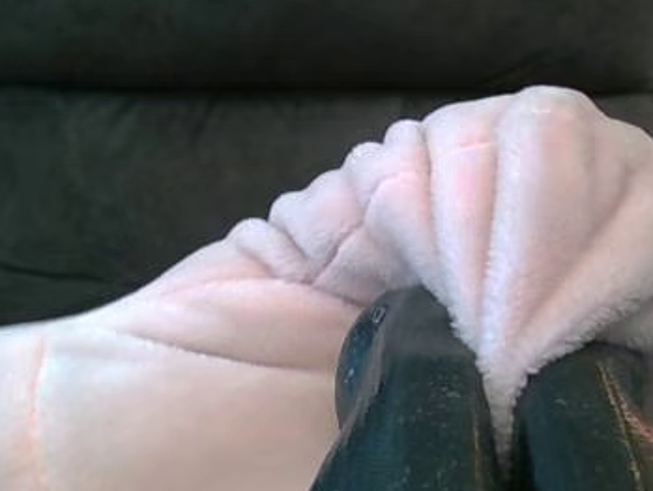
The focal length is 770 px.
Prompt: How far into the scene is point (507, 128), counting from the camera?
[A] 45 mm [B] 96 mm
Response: B

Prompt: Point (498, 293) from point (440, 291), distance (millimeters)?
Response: 8 mm

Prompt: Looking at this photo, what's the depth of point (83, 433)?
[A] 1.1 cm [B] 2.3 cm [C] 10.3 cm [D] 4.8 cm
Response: C

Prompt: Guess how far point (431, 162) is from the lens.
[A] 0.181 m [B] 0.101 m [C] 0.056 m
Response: B

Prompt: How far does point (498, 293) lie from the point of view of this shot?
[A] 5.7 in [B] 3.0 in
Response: B

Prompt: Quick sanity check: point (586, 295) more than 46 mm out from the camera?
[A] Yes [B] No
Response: A

